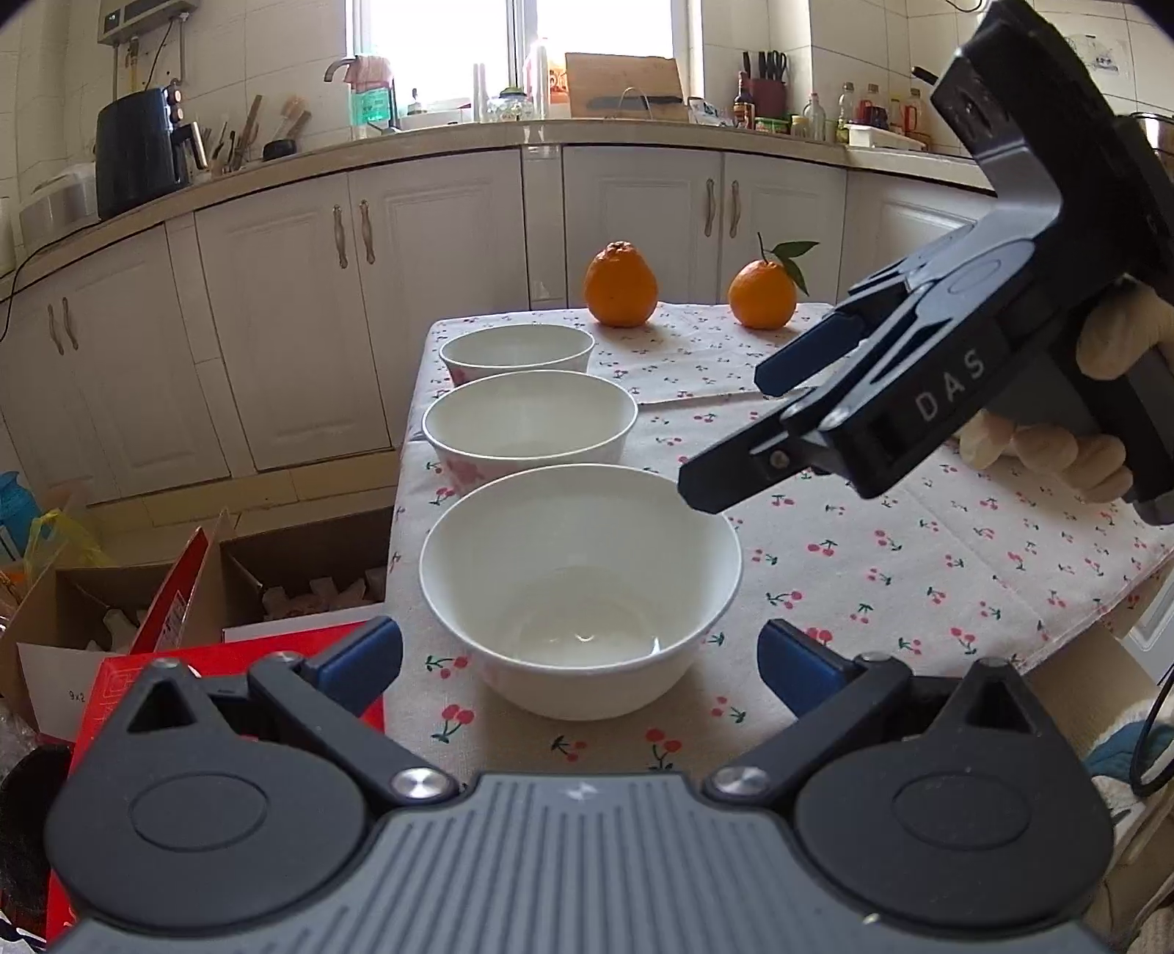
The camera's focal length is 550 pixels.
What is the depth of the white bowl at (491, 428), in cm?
29.1
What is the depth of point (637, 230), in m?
1.15
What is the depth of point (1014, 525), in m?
0.27
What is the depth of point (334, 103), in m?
1.17
